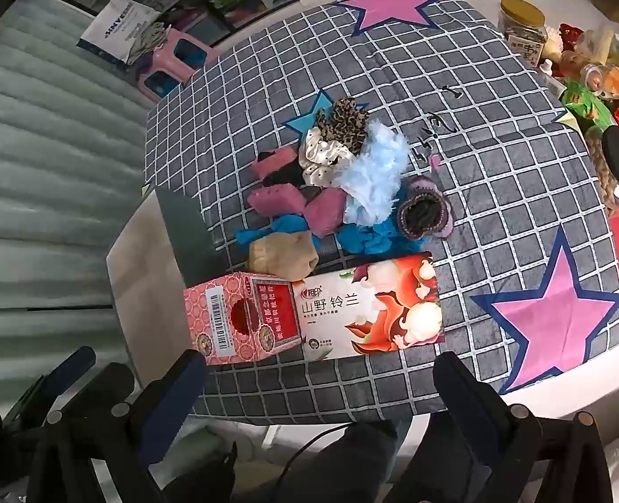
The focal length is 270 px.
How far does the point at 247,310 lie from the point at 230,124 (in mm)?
359

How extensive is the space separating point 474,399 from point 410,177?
283 millimetres

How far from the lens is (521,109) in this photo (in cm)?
25.1

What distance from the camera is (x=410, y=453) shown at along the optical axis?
67.3cm

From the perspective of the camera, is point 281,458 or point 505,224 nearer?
point 505,224

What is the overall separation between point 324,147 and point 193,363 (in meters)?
0.28

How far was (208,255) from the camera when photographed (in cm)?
38.2

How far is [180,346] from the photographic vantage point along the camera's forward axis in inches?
15.42

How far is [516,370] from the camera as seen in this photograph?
0.720 feet

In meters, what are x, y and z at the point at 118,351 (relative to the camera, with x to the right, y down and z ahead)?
(-0.697, 0.341, 0.757)

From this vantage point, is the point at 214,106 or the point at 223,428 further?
the point at 223,428

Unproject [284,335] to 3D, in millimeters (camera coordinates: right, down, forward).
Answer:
(-24, 76, 240)

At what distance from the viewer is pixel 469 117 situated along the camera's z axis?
0.927 feet

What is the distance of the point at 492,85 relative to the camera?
10.63 inches

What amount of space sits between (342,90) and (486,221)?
0.894ft

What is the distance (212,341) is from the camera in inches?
8.46

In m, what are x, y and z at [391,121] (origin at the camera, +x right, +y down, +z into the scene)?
(0.107, -0.175, 0.322)

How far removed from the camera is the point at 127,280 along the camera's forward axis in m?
0.42

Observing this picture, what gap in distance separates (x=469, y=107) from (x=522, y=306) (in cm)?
26.3

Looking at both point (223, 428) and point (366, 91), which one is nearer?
point (366, 91)

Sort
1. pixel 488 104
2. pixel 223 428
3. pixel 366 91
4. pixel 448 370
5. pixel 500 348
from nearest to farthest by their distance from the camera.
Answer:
pixel 448 370 < pixel 500 348 < pixel 488 104 < pixel 366 91 < pixel 223 428

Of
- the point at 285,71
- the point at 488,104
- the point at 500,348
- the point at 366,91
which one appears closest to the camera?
the point at 500,348

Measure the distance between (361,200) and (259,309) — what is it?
136 mm
